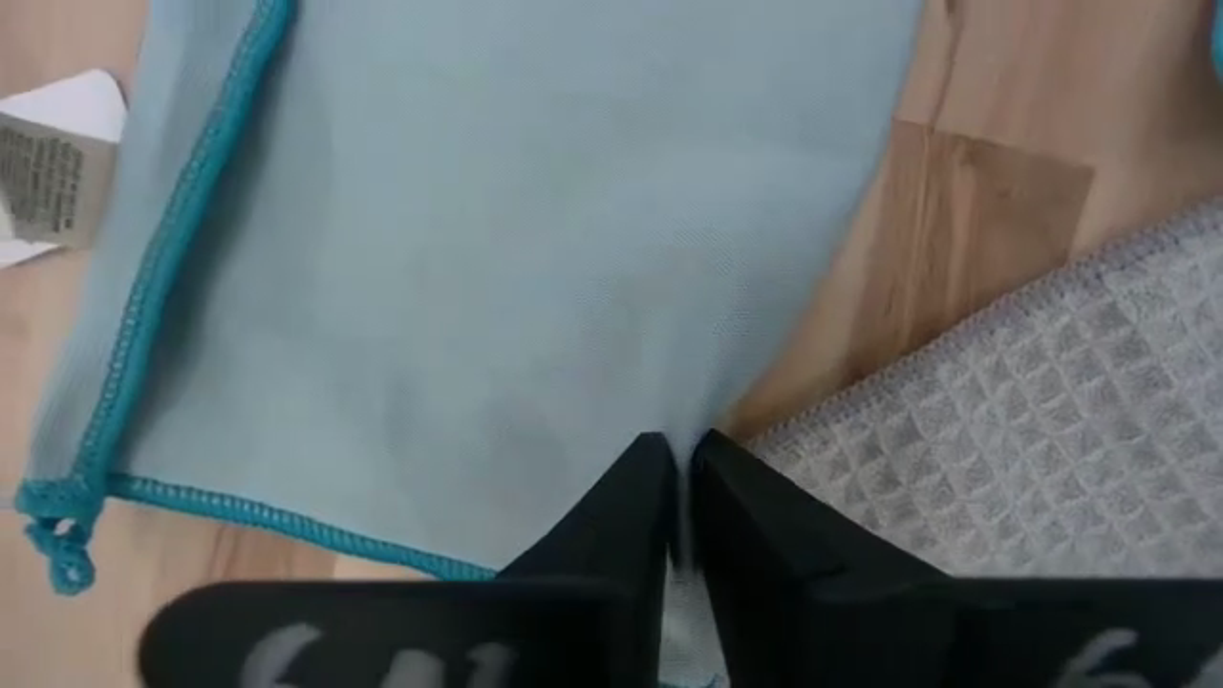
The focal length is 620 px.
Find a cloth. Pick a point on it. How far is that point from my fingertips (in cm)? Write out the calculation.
Where the fingertips would meet: pixel (674, 458), depth ≈ 11.0 cm
Cloth: pixel (478, 279), depth ≈ 13.0 cm
Forward = object depth - fingertip depth = 13.0 - 11.0 = 2.0 cm
Right of the fingertips ≈ -3.9 cm
Down from the fingertips ≈ -3.4 cm
Straight-line distance = √(forward² + right² + down²) = √(2.0² + (-3.9)² + (-3.4)²) = 5.5 cm
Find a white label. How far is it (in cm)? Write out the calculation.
Position in the image: (58, 163)
Edges: (37, 240), (59, 129)
Size in pixels = √((59 - 37)² + (240 - 129)²) = 113 px
Physical size ≈ 2.5 cm
Distance = focal length × physical size / size in pixels = 620 × 2.5 / 113 = 13.7 cm
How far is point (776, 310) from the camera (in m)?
0.126
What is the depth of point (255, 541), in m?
0.144
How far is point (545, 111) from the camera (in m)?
0.126
